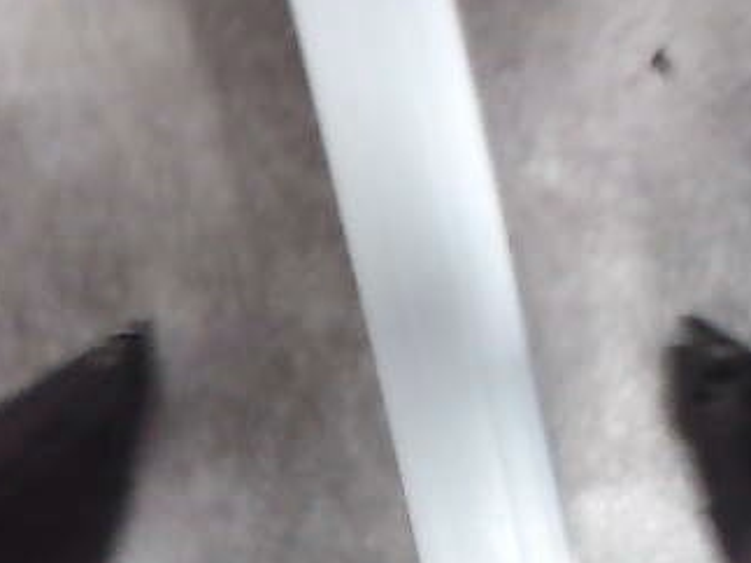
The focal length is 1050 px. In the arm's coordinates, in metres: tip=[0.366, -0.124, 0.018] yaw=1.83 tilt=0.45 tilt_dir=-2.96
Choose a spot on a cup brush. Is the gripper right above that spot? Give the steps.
Cup brush: pixel (375, 122)
Where the gripper would land: (411, 356)
Error right in the image ≈ -0.005 m
Error up in the image ≈ 0.028 m
Image right, in the arm's axes = (cos(yaw), sin(yaw)) = (cos(1.83), sin(1.83)) = (-0.256, 0.967)
Image up, in the arm's axes = (-sin(yaw), cos(yaw)) = (-0.967, -0.256)
Move = error right × image right + error up × image up = -0.005 × (-0.256, 0.967) + 0.028 × (-0.967, -0.256) = (-0.026, -0.012) m
Goal = tip + move = (0.366, -0.124) + (-0.026, -0.012) = (0.340, -0.136) m
Length of the move = √((-0.026)² + (-0.012)²) = 0.029 m
Lined up (within 0.02 m)? 0.029 ≥ 0.02, so no
